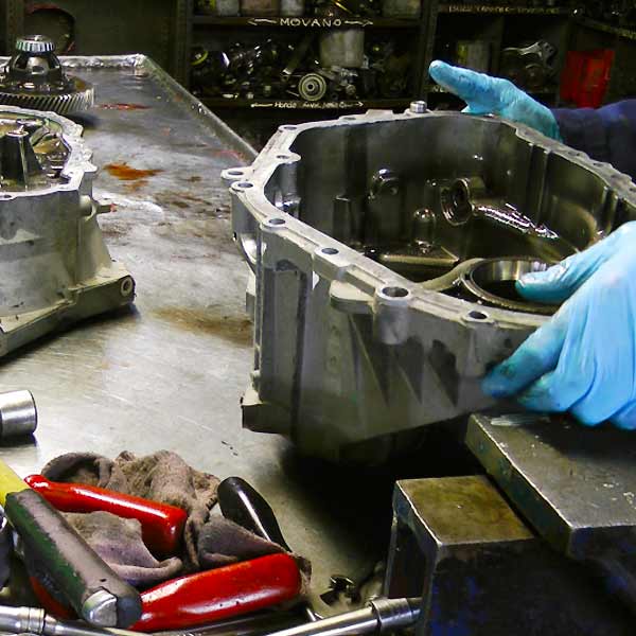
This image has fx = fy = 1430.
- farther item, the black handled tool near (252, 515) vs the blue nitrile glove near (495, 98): The blue nitrile glove
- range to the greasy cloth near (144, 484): 1086 millimetres
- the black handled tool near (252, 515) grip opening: 26 millimetres
